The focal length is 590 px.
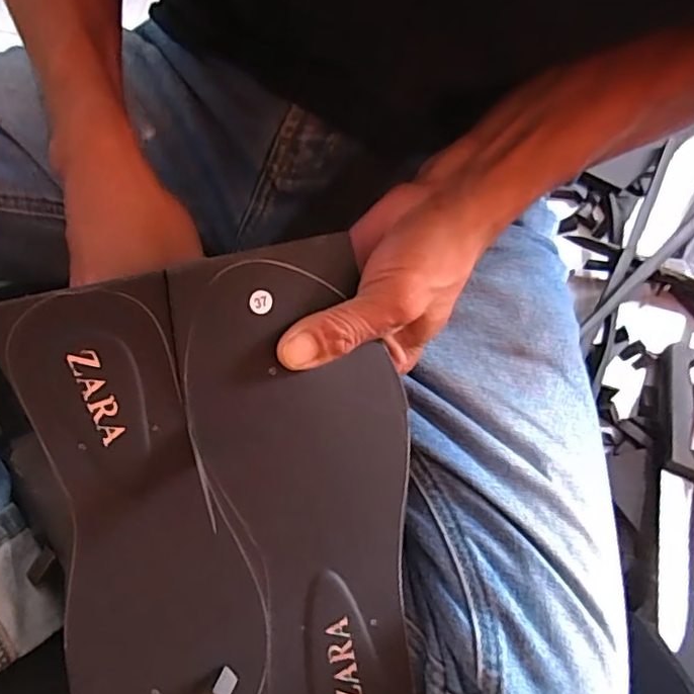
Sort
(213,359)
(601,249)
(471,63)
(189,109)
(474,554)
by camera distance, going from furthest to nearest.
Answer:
(601,249) → (189,109) → (471,63) → (474,554) → (213,359)

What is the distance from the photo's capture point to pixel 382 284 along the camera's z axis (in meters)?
0.265

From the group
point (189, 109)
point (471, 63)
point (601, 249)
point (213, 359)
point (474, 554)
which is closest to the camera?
point (213, 359)

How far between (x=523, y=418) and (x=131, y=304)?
8.52 inches

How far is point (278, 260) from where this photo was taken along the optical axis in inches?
10.40

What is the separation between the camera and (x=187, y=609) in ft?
0.905

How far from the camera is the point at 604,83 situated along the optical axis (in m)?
0.300

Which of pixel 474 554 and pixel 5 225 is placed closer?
pixel 474 554

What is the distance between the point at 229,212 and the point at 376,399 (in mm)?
168

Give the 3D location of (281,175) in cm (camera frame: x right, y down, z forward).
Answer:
(-4.1, -10.4, 36.3)

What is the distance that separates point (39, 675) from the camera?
0.967 ft

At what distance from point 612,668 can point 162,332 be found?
0.262 meters

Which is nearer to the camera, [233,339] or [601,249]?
[233,339]

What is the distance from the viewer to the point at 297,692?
0.919 feet

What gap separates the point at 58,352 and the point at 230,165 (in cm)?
17.8

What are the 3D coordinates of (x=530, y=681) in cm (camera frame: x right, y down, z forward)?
(8.2, 15.2, 26.4)

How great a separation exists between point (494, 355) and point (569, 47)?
0.157m

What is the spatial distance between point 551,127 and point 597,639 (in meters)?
0.242

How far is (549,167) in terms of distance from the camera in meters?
0.297

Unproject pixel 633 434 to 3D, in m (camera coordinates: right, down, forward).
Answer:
(0.214, 0.068, 0.464)

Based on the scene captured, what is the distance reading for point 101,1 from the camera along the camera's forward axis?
0.300 m

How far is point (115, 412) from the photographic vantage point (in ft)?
0.854

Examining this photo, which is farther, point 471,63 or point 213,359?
point 471,63
